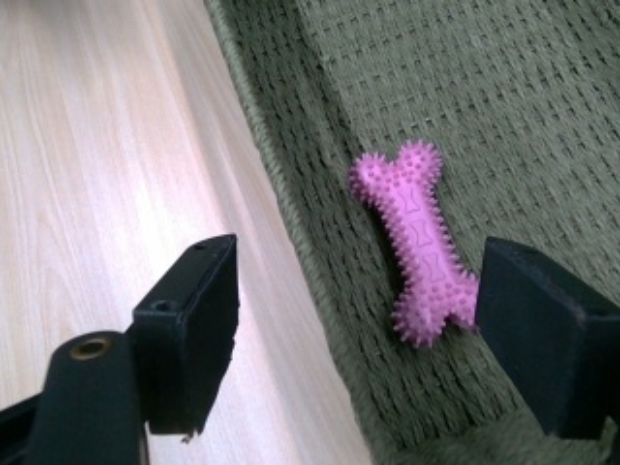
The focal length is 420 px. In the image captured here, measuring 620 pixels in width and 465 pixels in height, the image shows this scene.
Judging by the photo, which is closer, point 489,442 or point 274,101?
point 489,442

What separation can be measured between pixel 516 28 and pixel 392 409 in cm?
27.3

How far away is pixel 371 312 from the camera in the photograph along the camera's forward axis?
25.3 cm

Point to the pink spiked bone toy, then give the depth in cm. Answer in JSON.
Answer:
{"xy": [415, 239], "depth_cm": 23.3}

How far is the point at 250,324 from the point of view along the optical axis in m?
0.26

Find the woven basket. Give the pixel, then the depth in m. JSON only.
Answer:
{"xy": [586, 117], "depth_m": 0.271}

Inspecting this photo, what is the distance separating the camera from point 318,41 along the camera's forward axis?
0.31 m

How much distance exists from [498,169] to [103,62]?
0.31m

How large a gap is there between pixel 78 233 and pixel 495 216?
0.28 meters

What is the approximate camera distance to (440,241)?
0.23 m

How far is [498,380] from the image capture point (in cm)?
23.4

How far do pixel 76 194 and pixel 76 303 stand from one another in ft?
0.26

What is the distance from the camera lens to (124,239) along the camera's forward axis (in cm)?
28.9

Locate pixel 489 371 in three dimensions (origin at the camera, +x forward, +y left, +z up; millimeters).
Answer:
(236, -101, -78)

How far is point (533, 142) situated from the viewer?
0.27 metres

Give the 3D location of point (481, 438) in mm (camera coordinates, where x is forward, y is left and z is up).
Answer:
(222, -91, -110)

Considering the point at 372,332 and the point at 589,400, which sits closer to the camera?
the point at 589,400

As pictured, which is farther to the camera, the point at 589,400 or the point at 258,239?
the point at 258,239

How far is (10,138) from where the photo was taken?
0.32 m
